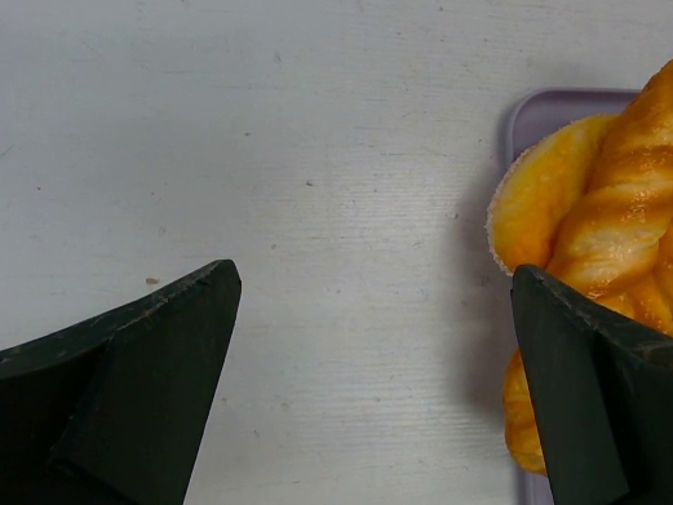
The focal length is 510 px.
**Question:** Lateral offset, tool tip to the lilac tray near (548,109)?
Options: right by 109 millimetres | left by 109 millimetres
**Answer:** right by 109 millimetres

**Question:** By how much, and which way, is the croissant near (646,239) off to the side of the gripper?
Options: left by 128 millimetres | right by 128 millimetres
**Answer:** right by 128 millimetres

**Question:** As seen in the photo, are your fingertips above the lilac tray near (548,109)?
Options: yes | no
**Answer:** no

